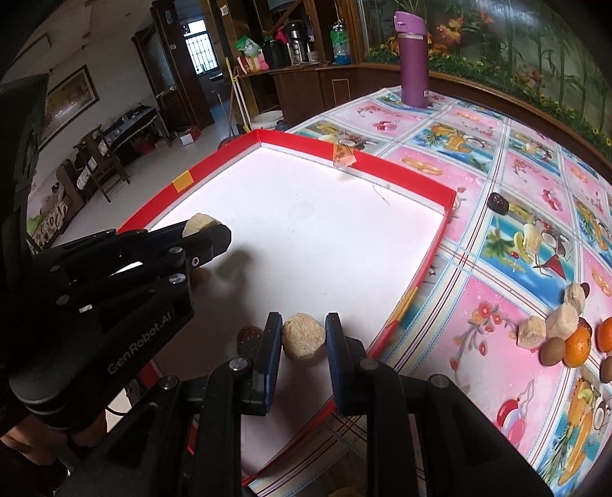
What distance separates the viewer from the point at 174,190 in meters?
0.24

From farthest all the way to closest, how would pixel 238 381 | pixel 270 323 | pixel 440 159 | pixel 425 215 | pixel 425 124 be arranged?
pixel 425 124
pixel 440 159
pixel 425 215
pixel 270 323
pixel 238 381

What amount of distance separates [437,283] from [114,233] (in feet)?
0.74

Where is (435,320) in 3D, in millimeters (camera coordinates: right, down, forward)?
(88, 41, 135)

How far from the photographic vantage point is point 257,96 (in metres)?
1.68

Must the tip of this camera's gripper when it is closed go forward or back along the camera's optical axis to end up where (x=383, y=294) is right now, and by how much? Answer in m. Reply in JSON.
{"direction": "forward", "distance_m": 0.021}

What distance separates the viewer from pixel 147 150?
9.800ft

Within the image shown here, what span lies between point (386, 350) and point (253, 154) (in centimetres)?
27.9

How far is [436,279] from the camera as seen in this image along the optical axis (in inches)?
6.03

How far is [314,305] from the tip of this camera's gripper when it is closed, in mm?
25

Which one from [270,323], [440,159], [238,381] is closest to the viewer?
[238,381]

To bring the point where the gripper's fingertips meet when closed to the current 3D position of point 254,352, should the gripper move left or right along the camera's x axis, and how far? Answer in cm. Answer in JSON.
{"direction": "left", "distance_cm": 2.0}

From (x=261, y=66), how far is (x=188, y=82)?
2.05 metres

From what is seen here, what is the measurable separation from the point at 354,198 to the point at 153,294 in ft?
0.60

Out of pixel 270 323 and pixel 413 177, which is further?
pixel 413 177

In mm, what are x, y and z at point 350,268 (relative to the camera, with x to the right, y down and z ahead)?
(34, 7, 166)

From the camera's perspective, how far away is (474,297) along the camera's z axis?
0.14 meters

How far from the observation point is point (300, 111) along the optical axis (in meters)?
1.41

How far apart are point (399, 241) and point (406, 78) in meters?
0.42

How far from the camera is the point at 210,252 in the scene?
0.438 feet

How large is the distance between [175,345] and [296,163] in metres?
0.23

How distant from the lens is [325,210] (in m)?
0.20

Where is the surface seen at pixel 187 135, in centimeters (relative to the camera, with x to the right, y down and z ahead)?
(-155.1, -165.8, 259.4)

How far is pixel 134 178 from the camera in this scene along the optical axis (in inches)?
94.93

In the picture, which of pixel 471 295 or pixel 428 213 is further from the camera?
pixel 428 213

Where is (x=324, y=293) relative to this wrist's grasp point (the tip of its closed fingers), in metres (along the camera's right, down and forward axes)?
(0.013, -0.013, 0.028)

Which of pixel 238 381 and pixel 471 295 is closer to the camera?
pixel 238 381
